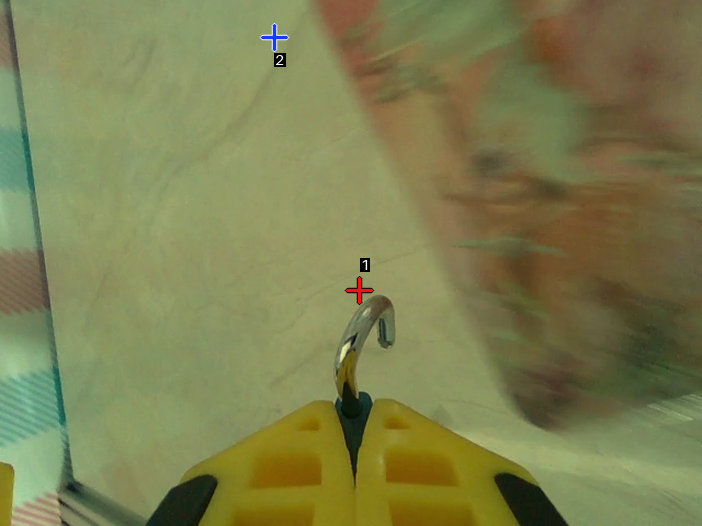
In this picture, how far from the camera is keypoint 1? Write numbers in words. twenty-seven centimetres
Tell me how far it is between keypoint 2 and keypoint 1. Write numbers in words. eighteen centimetres
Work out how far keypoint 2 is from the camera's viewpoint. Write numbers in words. twenty-nine centimetres
